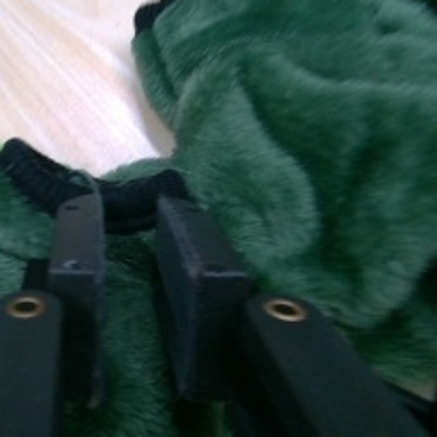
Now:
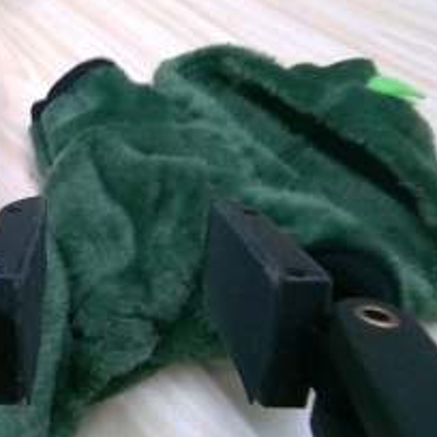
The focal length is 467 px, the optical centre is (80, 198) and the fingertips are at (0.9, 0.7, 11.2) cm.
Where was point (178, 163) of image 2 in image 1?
[401, 95]
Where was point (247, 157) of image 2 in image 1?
out of view
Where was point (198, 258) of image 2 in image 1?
out of view
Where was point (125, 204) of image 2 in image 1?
[299, 155]
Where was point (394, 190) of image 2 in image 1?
out of view
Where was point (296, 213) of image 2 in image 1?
out of view
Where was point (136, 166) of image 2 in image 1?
[322, 97]
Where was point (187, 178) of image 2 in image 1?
[424, 118]
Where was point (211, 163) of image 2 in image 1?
out of view
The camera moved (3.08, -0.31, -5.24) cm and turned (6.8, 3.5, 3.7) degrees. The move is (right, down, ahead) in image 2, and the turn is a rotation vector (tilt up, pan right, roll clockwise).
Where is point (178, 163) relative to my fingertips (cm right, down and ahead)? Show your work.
In image 1: (401, 95)
Lens distortion: small
With the camera's turn undone = (401, 95) rotated by (-6.8, -3.5, -3.7) degrees = (350, 136)
Parallax in x = 350 - 178 = 172 px
Pixels from centre = 350 - 80 = 270 px
Depth = (focal length * move right - pixels from centre * move ahead) / parallax = (467 * 3.08 - 270 * (-5.24)) / 172 = (1438.36 - (-1414.8)) / 172 = 2853.16 / 172 = 16.6 cm
Right of the camera = (x - centre x) * depth / focal length = (178 - 80) * 16.6 / 467 = 3.5 cm
Down from the camera = (y - centre y) * depth / focal length = (163 - 198) * 16.6 / 467 = -1.2 cm
Offset = (right, down, depth) - fingertips = (3.5, -1.2, 16.6) - (0.9, 0.7, 11.2) = (2.6, -1.9, 5.4) cm
Would closing now pinch that exact spot? no
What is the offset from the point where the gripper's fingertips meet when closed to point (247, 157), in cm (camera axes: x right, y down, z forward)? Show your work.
In image 1: out of view, so can't triangulate
Depth ~ 17.8 cm
Right of the camera = (x - centre x) * depth / focal length = (247 - 80) * 17.8 / 467 = 6.4 cm
Down from the camera = (y - centre y) * depth / focal length = (157 - 198) * 17.8 / 467 = -1.6 cm
Offset = (right, down, depth) - fingertips = (6.4, -1.6, 17.8) - (0.9, 0.7, 11.2) = (5.5, -2.3, 6.6) cm
Would closing now pinch that exact spot? no
